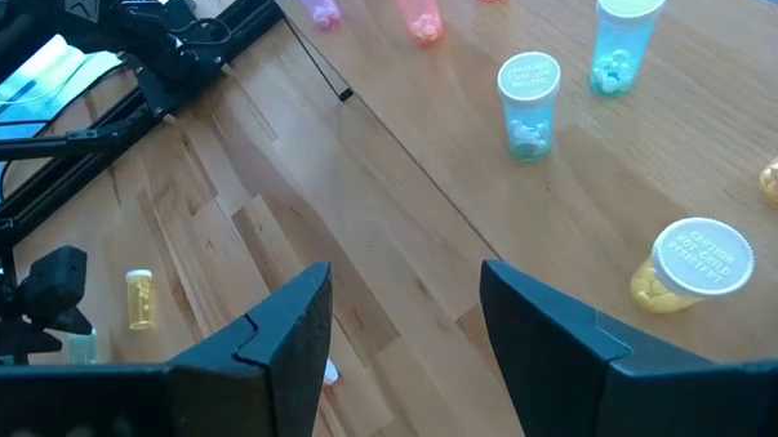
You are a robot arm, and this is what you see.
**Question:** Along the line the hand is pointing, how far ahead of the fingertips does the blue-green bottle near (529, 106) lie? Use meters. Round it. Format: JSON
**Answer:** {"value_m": 0.09}

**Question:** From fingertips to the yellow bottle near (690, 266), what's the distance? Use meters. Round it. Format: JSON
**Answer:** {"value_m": 0.10}

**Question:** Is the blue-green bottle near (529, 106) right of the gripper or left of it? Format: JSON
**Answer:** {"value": "right"}

